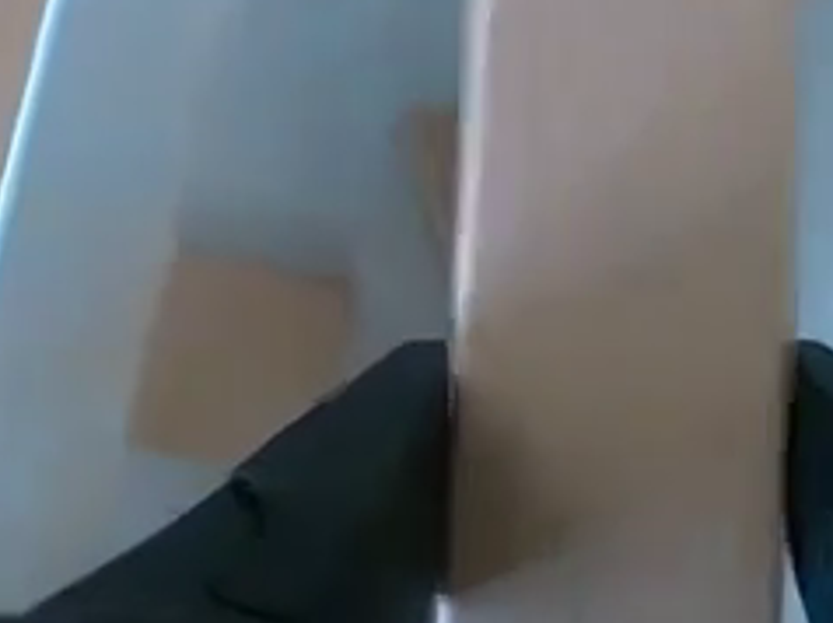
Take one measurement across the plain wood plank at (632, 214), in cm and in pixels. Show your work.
Physical span ~ 2.8 cm
Edge pixels: (464, 208), (789, 220)
Apparent span = sqrt((789 - 464)**2 + (220 - 208)**2) = 325 px
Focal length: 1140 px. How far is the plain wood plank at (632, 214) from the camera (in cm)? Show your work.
Distance = focal length * physical span / apparent span = 1140 * 2.8 / 325 = 9.8 cm
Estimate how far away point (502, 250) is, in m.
0.095
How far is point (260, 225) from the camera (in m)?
0.195
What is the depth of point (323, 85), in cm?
19.5
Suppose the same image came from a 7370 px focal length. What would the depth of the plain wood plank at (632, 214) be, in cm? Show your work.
Distance = focal length * physical span / apparent span = 7370 * 2.8 / 325 = 63.5 cm
